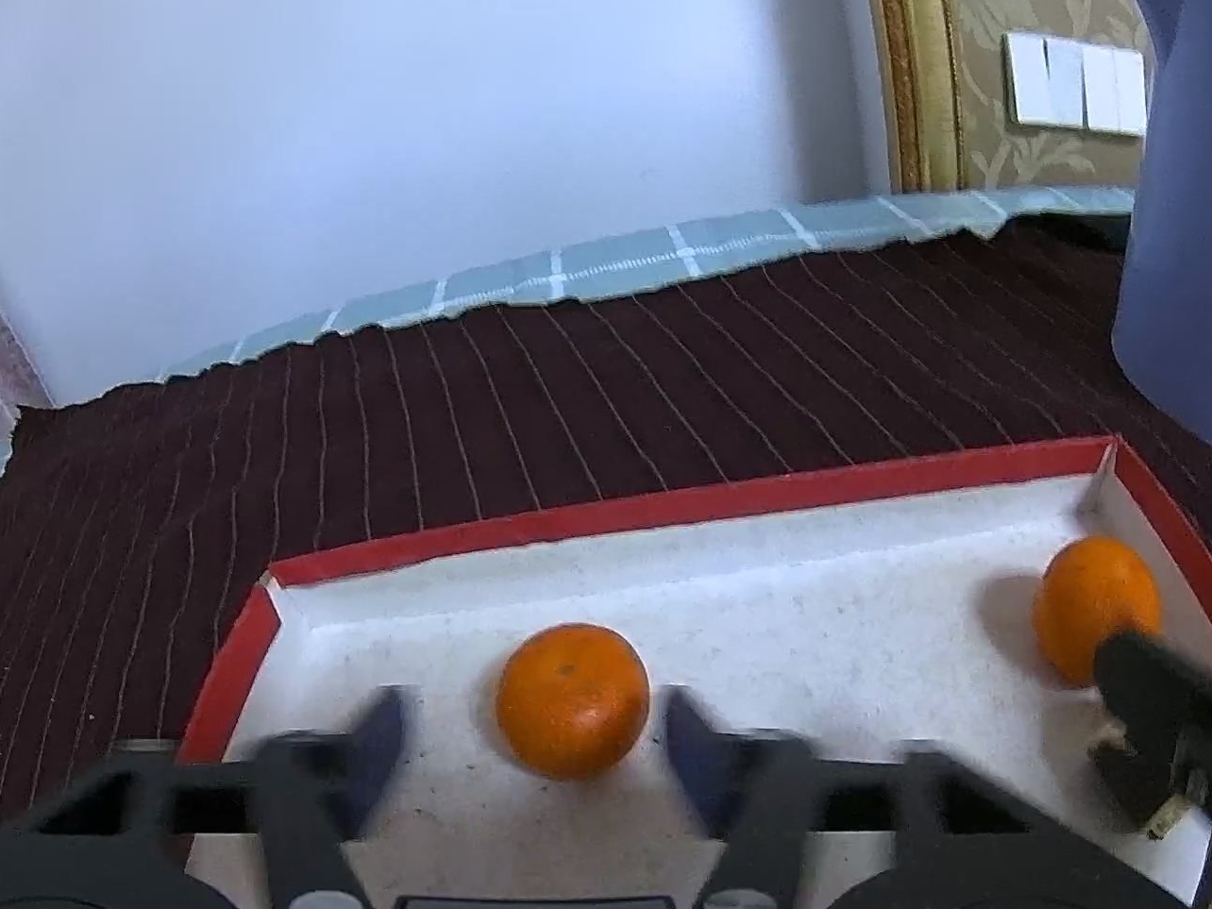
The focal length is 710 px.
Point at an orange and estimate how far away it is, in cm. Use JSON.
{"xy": [570, 702], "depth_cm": 18.0}
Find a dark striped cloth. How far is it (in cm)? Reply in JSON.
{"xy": [119, 545], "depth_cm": 35.4}
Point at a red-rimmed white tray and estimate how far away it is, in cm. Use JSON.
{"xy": [853, 609], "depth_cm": 20.8}
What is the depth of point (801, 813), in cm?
7.7
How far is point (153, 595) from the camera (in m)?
0.311
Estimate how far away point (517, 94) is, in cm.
63.2
